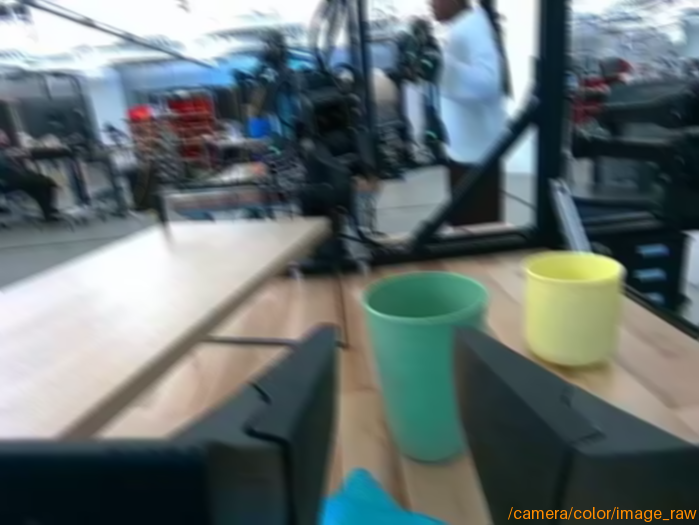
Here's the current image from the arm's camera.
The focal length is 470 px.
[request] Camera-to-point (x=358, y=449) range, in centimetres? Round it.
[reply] 36
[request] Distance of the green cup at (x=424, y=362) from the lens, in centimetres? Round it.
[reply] 30
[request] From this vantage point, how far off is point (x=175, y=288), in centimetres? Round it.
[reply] 32
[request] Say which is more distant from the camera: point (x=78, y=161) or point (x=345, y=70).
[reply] point (x=78, y=161)
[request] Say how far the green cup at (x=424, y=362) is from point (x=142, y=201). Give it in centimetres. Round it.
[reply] 533
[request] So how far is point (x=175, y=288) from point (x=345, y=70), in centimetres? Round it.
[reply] 45
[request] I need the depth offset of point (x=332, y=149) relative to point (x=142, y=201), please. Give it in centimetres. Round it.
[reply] -449
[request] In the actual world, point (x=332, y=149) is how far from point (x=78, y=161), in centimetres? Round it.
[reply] 529
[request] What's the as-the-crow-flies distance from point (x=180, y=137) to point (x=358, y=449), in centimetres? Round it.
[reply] 500
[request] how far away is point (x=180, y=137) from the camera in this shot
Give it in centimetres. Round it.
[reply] 484
